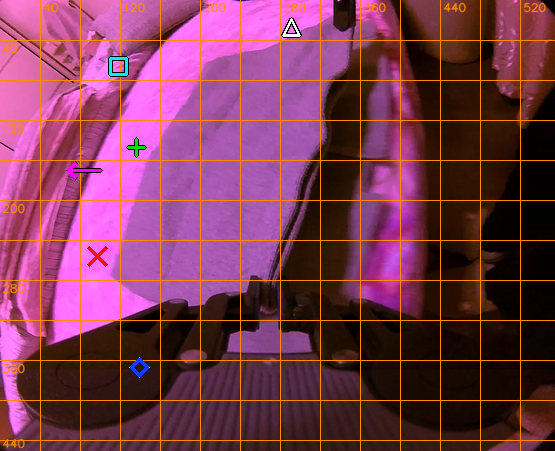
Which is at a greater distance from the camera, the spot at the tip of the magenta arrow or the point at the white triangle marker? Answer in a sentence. Given the spot at the tip of the magenta arrow and the point at the white triangle marker, the farther one from the lens is the spot at the tip of the magenta arrow.
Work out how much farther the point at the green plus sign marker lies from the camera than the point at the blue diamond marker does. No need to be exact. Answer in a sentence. Behind the point at the blue diamond marker, at a greater camera distance, sits the point at the green plus sign marker, by 427 millimeters.
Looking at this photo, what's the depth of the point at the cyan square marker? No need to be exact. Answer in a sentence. The estimated depth of the point at the cyan square marker from the camera is 689 millimeters.
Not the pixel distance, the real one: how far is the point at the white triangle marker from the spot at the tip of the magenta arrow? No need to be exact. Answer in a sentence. Going straight from the point at the white triangle marker to the spot at the tip of the magenta arrow covers 719 millimeters.
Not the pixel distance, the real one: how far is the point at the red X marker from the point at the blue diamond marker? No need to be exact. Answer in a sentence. distance from the point at the red X marker to the point at the blue diamond marker is roughly 485 millimeters
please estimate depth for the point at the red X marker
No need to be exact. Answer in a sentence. The depth of the point at the red X marker is 423 millimeters.
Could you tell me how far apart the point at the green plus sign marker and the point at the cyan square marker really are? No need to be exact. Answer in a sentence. The real-world distance between the point at the green plus sign marker and the point at the cyan square marker is approximately 544 millimeters.
